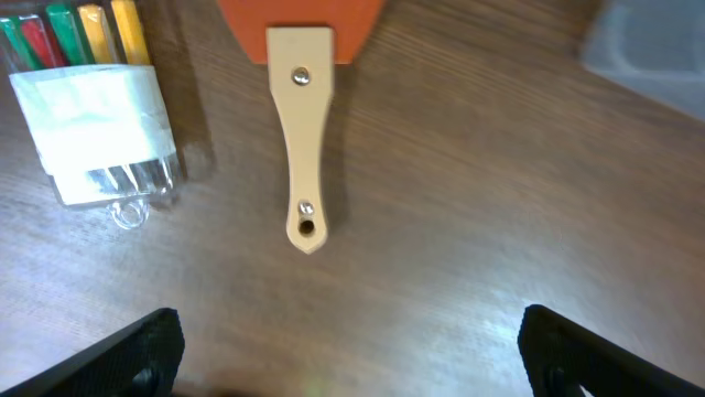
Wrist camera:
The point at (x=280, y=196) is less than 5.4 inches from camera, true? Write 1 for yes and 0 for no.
0
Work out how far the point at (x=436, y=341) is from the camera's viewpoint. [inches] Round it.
10 inches.
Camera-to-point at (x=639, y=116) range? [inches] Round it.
8 inches.
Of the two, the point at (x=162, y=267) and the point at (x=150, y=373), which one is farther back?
The point at (x=162, y=267).
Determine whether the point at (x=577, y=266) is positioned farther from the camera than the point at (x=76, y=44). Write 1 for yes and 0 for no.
1
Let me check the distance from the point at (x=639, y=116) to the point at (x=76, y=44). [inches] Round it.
13 inches.
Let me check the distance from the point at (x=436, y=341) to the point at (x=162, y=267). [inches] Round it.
8 inches.
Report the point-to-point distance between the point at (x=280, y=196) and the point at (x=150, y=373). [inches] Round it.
6 inches.
